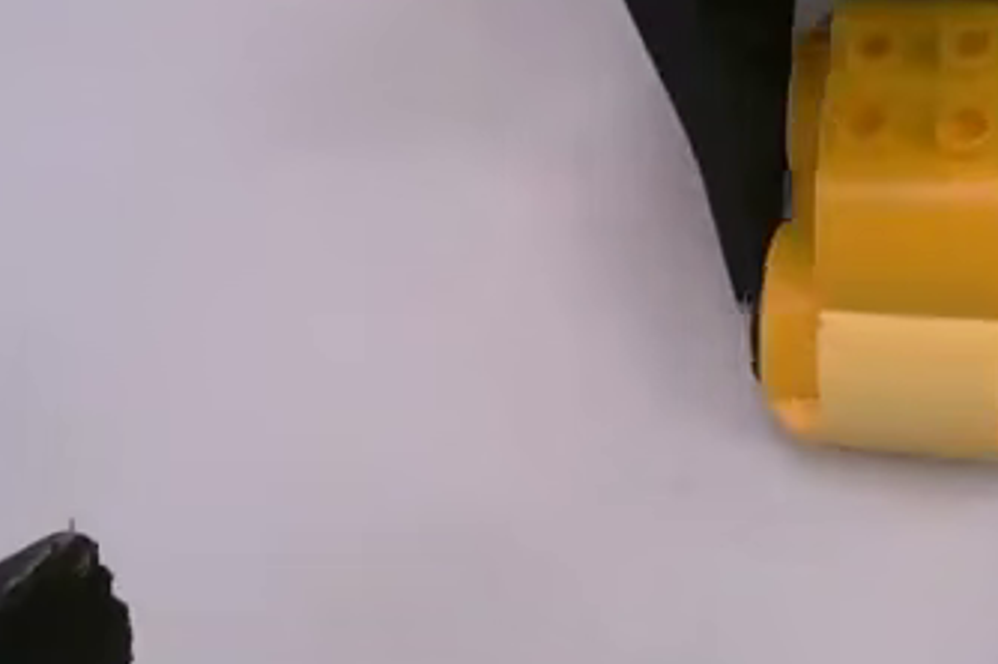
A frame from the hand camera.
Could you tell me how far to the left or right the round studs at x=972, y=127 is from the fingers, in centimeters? right 4.9
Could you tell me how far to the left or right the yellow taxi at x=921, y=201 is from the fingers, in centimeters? right 4.0
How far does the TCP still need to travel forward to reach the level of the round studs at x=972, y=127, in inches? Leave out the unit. 4.3
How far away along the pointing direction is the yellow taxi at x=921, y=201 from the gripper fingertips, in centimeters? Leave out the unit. 10.2
